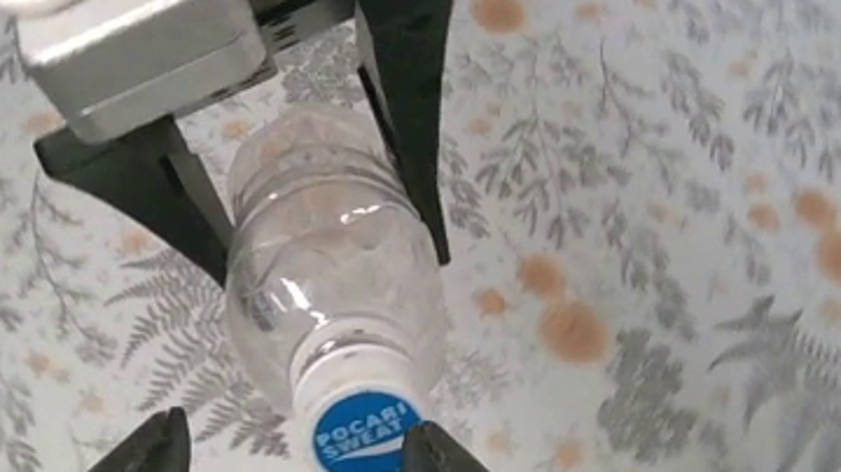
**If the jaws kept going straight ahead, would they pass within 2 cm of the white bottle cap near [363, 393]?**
Nope.

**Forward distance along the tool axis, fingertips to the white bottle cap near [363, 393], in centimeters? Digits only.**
3.1

